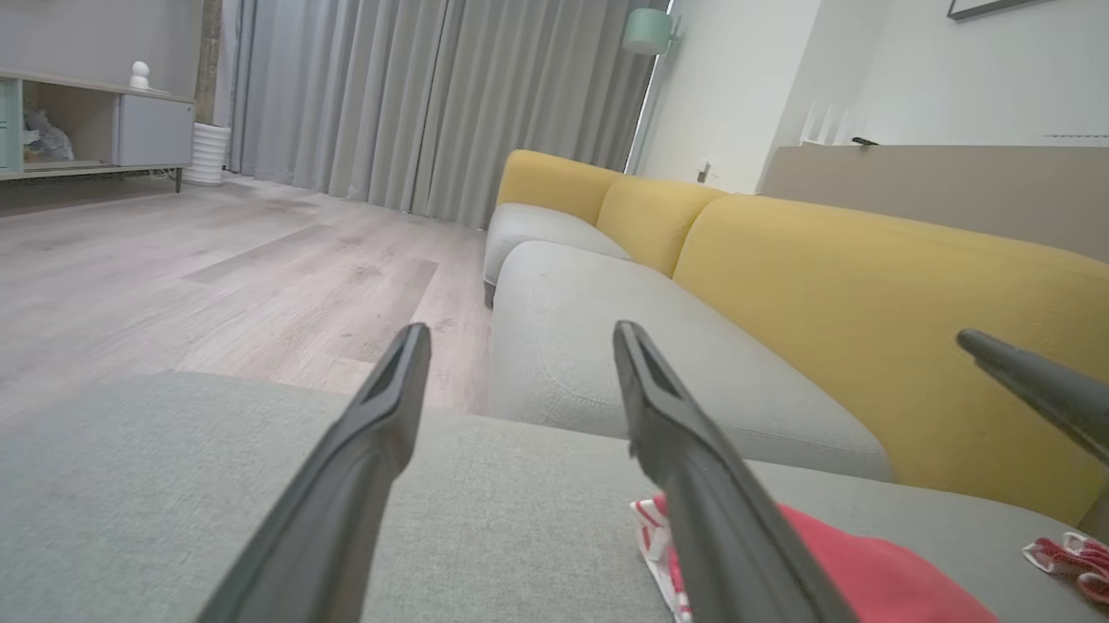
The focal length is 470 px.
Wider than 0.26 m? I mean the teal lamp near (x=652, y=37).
Yes
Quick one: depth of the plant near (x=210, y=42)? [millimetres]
2630 mm
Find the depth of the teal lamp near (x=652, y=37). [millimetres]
2873 mm
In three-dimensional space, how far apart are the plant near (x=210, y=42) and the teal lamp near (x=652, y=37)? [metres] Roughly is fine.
2.63 m
